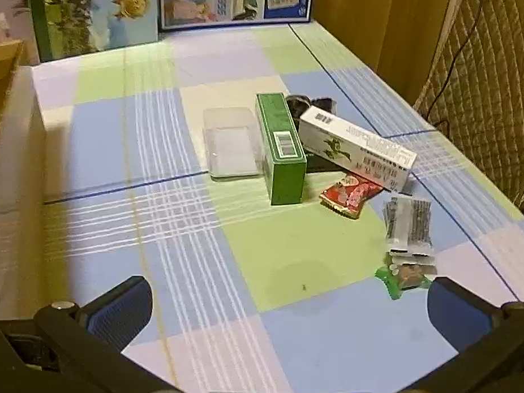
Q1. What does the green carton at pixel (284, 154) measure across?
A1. Around 1.4 inches across.

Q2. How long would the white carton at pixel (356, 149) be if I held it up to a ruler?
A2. Maybe 4.9 inches.

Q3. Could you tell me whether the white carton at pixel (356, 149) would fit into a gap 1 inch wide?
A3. no

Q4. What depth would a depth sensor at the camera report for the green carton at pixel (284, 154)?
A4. The camera is 15.1 inches from the green carton at pixel (284, 154).

